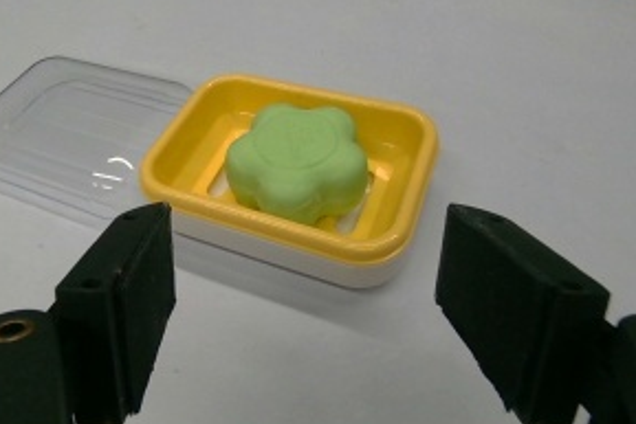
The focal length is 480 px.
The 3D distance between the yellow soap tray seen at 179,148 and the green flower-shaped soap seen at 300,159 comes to 3 inches.
